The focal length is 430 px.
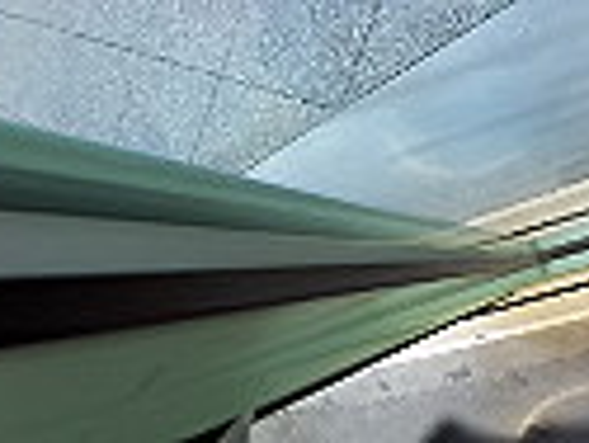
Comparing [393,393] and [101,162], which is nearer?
[101,162]

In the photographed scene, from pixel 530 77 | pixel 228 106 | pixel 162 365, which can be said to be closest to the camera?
pixel 162 365

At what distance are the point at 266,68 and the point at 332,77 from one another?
0.197m

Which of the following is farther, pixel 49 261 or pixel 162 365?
pixel 162 365

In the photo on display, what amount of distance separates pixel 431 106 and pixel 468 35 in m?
0.184

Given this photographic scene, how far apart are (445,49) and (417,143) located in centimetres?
23.5

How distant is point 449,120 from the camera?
1043mm

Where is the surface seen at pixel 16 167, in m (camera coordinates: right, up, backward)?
(-0.097, 0.019, -0.155)

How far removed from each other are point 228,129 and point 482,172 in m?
0.724

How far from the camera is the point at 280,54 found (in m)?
1.146

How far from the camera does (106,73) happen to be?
1.493 metres

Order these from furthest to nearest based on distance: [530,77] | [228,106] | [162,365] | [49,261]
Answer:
1. [228,106]
2. [530,77]
3. [162,365]
4. [49,261]

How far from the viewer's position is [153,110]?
1.403 meters

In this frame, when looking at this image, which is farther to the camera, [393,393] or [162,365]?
[393,393]

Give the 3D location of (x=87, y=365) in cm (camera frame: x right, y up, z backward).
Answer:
(-6.8, -4.7, -14.4)

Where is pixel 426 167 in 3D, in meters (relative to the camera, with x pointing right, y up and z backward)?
(0.340, 0.140, -1.071)

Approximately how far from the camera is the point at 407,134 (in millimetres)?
1053

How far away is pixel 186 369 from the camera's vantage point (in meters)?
0.180

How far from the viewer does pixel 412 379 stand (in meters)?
1.017

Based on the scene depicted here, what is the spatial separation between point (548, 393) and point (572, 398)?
0.042 meters

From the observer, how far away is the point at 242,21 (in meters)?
1.177

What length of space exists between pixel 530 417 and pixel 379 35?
0.938 m

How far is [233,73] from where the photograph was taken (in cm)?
122.7
